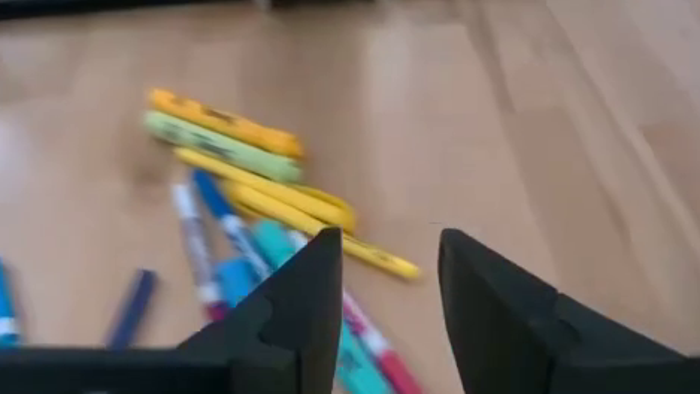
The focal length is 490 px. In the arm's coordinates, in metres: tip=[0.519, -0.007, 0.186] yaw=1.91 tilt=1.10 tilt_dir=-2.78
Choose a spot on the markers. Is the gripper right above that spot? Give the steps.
Markers: pixel (261, 205)
Spot straight below the gripper: below the image
Offset right in the image ≈ -0.067 m
Offset up in the image ≈ 0.143 m
Image right, in the arm's axes = (cos(yaw), sin(yaw)) = (cos(1.91), sin(1.91)) = (-0.333, 0.943)
Image up, in the arm's axes = (-sin(yaw), cos(yaw)) = (-0.943, -0.333)
Move = offset right × image right + offset up × image up = -0.067 × (-0.333, 0.943) + 0.143 × (-0.943, -0.333) = (-0.113, -0.111) m
New position = tip + move = (0.519, -0.007) + (-0.113, -0.111) = (0.406, -0.118) m
Length of the move = √((-0.113)² + (-0.111)²) = 0.158 m
Lined up (within 0.02 m)? 0.158 ≥ 0.02, so no
